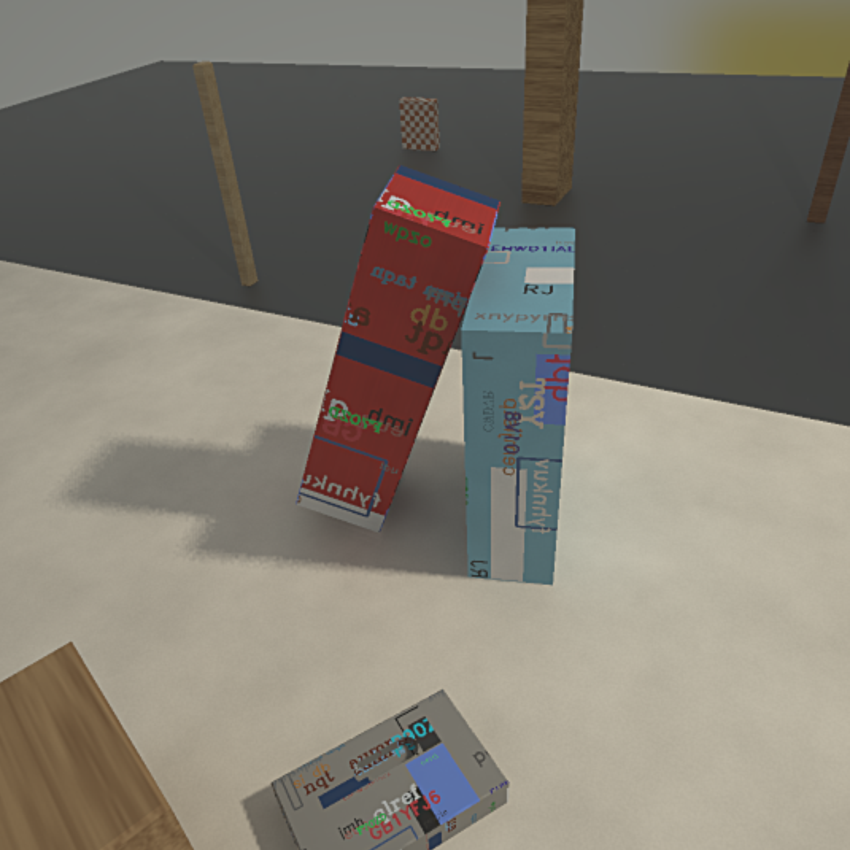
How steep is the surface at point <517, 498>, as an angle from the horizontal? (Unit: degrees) about 90 degrees
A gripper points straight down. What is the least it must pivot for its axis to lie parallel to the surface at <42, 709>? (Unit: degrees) about 90 degrees
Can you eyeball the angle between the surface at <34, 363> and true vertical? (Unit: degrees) about 90 degrees
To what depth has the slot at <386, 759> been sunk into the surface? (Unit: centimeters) about 0.4 cm
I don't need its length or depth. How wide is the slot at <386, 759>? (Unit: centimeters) about 0.7 cm
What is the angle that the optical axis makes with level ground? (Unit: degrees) about 36 degrees
